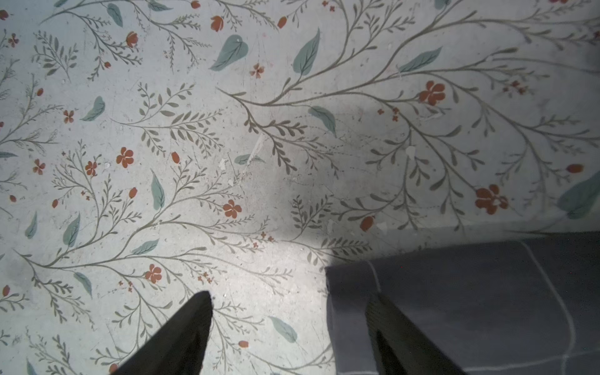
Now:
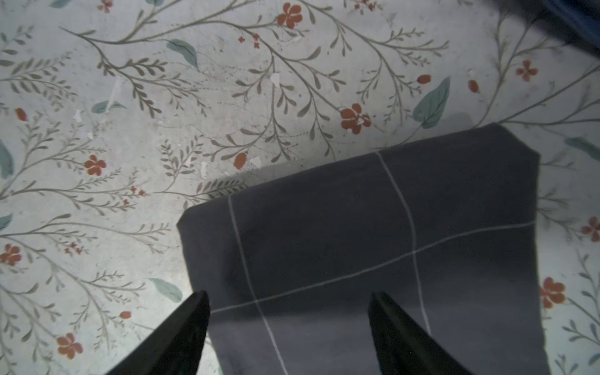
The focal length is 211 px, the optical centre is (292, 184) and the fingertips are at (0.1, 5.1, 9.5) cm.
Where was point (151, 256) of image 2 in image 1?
[272, 296]
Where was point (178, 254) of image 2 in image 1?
[299, 300]
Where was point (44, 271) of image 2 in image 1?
[179, 292]
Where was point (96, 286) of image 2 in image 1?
[220, 313]
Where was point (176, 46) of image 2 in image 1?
[317, 112]
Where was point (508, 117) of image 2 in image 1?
out of view
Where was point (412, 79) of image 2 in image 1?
[560, 167]
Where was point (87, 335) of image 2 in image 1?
[208, 354]
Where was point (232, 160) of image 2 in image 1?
[359, 222]
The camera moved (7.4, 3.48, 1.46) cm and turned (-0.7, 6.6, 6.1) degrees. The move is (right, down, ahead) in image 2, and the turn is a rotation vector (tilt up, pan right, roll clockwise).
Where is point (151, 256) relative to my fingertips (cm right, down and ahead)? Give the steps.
Same point in image 1: (272, 296)
Lens distortion: small
Corrected for the turn = (272, 296) rotated by (0.7, -6.6, -6.1) degrees = (259, 297)
Parallax in x = 259 - 151 = 108 px
Pixels from centre = 259 - 292 = -33 px
Depth = (focal length * move right - pixels from centre * move ahead) / parallax = (211 * 7.4 - (-33) * 1.46) / 108 = (1561.4 - (-48.18)) / 108 = 1609.58 / 108 = 14.9 cm
Right of the camera ~ -9.9 cm
Down from the camera ~ 4.7 cm
Offset = (right, down, depth) - fingertips = (-9.9, 4.7, 14.9) - (0.1, 5.1, 9.5) = (-10.0, -0.4, 5.4) cm
Would the fingertips close on that exact spot? no
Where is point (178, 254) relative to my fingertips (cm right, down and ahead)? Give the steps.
Same point in image 1: (299, 300)
Lens distortion: small
Corrected for the turn = (299, 300) rotated by (0.7, -6.6, -6.1) degrees = (287, 297)
Parallax in x = 287 - 178 = 109 px
Pixels from centre = 287 - 292 = -5 px
Depth = (focal length * move right - pixels from centre * move ahead) / parallax = (211 * 7.4 - (-5) * 1.46) / 109 = (1561.4 - (-7.3)) / 109 = 1568.7 / 109 = 14.4 cm
Right of the camera ~ -7.7 cm
Down from the camera ~ 4.5 cm
Offset = (right, down, depth) - fingertips = (-7.7, 4.5, 14.4) - (0.1, 5.1, 9.5) = (-7.8, -0.6, 4.9) cm
Would the fingertips close on that exact spot? no
